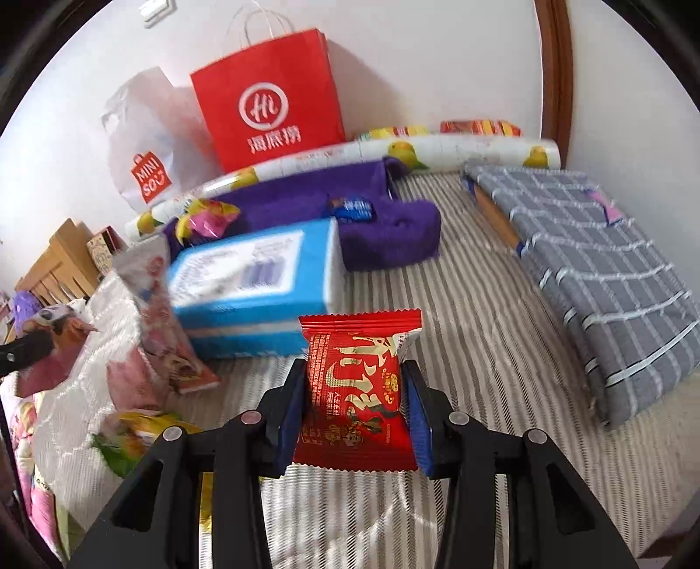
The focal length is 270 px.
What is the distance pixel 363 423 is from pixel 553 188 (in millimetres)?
357

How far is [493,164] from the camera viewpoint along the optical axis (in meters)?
0.354

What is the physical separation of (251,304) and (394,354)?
0.093 meters

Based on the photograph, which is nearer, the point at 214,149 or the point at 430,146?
the point at 430,146

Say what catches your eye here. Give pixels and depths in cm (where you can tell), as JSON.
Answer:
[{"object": "tissue box", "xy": [258, 285], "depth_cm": 16.1}, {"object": "bed", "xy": [460, 280], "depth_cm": 21.7}, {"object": "folded cloth", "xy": [591, 263]}]

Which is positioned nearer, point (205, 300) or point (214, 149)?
point (205, 300)

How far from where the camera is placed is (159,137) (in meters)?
0.318

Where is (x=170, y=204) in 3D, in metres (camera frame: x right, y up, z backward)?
(-0.343, 0.172, -0.391)

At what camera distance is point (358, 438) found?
9.2 centimetres

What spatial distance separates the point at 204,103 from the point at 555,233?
0.529 meters

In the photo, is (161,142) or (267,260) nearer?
(267,260)

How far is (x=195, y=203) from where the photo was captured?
0.991 feet

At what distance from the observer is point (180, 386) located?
6.81 inches

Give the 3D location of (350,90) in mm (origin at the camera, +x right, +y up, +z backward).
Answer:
(-10, 398, -406)

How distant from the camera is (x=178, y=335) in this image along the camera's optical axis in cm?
15.1

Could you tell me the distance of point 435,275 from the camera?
0.746ft

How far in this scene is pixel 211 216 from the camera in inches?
12.16

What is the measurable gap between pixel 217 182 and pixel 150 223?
0.181 metres
